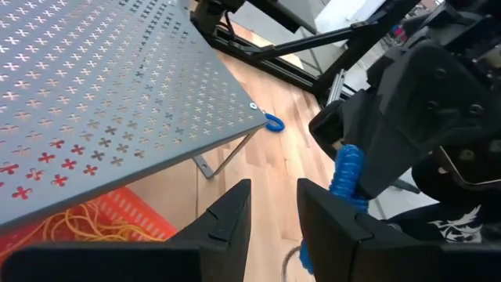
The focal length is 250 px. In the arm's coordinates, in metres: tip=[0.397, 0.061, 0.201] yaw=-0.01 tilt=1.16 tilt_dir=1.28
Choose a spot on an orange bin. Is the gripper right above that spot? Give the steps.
Orange bin: pixel (122, 207)
Where the gripper would land: (201, 245)
Error right in the image ≈ -0.048 m
Error up in the image ≈ 0.055 m
Image right, in the arm's axes = (cos(yaw), sin(yaw)) = (cos(-0.01), sin(-0.01)) = (1.000, -0.010)
Image up, in the arm's axes = (-sin(yaw), cos(yaw)) = (0.010, 1.000)
Move = error right · image right + error up · image up = -0.048 · (1.000, -0.010) + 0.055 · (0.010, 1.000) = (-0.047, 0.055) m
Target = tip + move = (0.397, 0.061) + (-0.047, 0.055) = (0.350, 0.116) m
Length of the move = √((-0.047)² + 0.055²) = 0.072 m
Lined up (within 0.02 m)? 0.072 ≥ 0.02, so no
